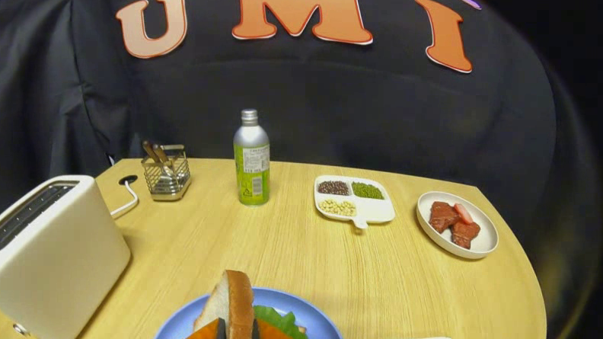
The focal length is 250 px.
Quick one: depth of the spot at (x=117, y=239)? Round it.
About 10 inches
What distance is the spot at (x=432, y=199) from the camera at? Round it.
About 21 inches
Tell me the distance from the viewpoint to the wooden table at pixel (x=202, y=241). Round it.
About 14 inches
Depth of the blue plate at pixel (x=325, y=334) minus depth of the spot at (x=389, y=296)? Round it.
About -3 inches
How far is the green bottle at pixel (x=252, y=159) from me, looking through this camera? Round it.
About 17 inches
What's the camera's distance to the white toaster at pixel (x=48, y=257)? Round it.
About 5 inches
